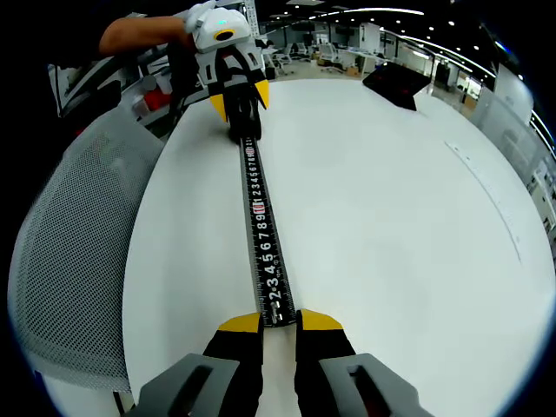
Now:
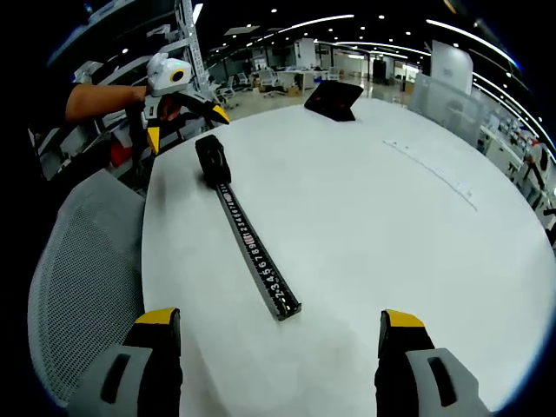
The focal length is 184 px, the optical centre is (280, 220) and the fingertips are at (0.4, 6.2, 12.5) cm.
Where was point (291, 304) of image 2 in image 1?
[285, 314]
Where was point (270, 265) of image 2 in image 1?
[275, 250]
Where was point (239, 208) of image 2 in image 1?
[259, 166]
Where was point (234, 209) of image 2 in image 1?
[252, 167]
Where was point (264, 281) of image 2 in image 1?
[260, 271]
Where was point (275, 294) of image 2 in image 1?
[269, 294]
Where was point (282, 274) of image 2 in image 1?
[287, 265]
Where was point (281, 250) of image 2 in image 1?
[294, 227]
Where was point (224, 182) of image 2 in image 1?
[251, 136]
